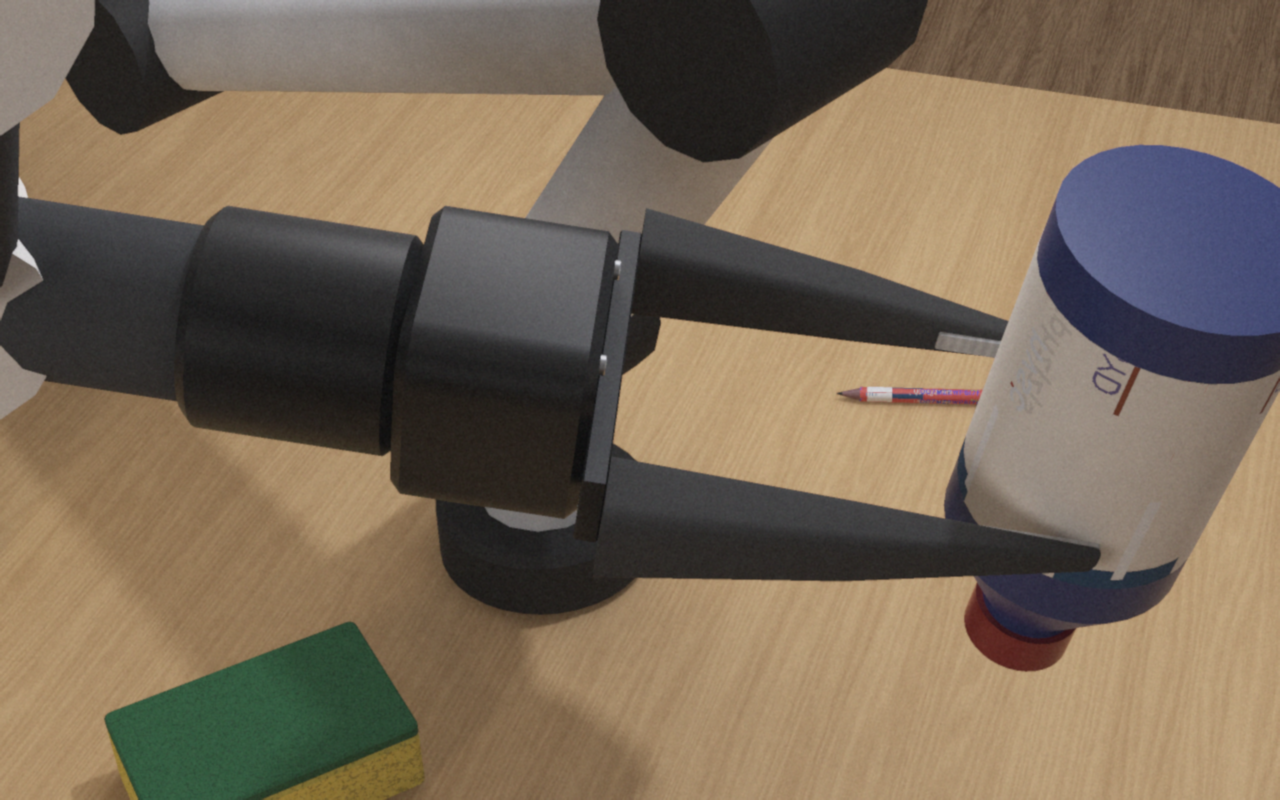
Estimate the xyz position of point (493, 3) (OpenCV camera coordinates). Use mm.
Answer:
(-52, -142, 660)

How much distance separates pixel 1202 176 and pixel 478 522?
0.447 meters

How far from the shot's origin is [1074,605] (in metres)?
0.464

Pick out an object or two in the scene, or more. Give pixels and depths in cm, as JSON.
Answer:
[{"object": "sponge", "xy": [274, 729], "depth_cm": 72.1}]

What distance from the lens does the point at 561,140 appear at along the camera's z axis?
1155 mm

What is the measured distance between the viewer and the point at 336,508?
0.879 meters

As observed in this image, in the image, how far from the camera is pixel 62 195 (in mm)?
1113

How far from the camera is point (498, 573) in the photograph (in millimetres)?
802

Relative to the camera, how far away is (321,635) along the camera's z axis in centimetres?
76.1

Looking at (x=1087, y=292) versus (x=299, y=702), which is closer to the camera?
(x=1087, y=292)

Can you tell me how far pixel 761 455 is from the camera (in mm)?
904

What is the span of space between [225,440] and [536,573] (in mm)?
211

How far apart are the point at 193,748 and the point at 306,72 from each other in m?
0.277

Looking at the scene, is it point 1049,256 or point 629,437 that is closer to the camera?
point 1049,256

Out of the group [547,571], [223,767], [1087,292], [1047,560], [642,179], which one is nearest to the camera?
[1087,292]

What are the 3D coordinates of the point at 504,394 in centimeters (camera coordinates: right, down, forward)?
(-3.2, -0.1, 43.1)

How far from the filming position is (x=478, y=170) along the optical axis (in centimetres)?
112.7

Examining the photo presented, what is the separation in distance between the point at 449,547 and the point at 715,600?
121 mm
